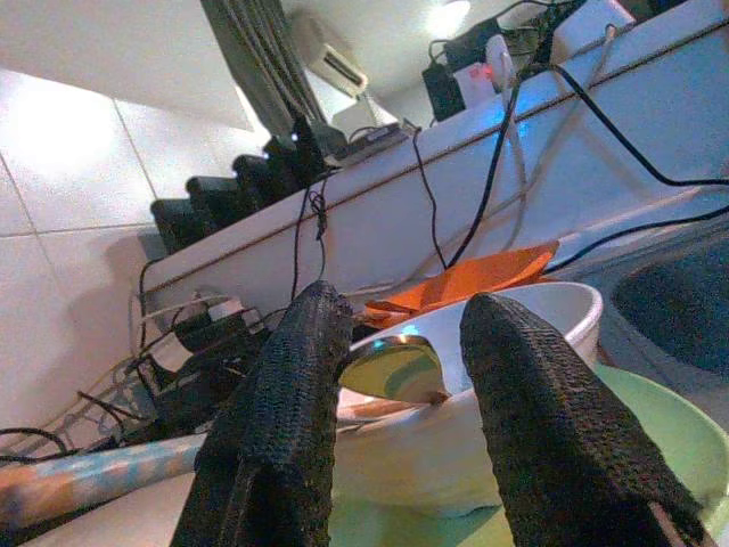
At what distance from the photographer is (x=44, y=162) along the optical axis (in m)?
0.720

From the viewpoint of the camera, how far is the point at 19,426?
56.7 cm

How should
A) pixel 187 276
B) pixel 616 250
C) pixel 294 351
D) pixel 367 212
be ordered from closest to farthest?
pixel 294 351 < pixel 616 250 < pixel 367 212 < pixel 187 276

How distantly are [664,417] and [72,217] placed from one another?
815mm

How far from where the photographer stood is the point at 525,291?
0.805 ft

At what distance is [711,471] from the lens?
5.35 inches

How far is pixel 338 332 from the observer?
96 mm

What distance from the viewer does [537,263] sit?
374mm

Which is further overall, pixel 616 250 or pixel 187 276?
pixel 187 276

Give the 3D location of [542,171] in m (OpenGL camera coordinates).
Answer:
(0.222, 0.133, -0.567)

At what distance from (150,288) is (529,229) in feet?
1.963

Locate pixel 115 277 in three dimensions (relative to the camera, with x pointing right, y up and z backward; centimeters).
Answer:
(-41.0, 0.2, -76.1)

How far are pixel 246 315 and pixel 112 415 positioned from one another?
219 mm

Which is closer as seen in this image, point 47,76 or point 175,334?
point 175,334

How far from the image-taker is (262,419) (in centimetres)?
6.3

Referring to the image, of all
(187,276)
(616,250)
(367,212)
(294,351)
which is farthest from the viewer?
(187,276)

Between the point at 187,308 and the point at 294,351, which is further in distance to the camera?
the point at 187,308

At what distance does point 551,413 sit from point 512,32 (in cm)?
63.5

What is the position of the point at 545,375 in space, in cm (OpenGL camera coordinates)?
(2.7, -1.4, -6.8)

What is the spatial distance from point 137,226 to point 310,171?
37.7cm

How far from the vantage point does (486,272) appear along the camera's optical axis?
485mm

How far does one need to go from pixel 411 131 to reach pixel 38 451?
0.597 m

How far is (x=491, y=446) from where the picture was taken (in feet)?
0.282
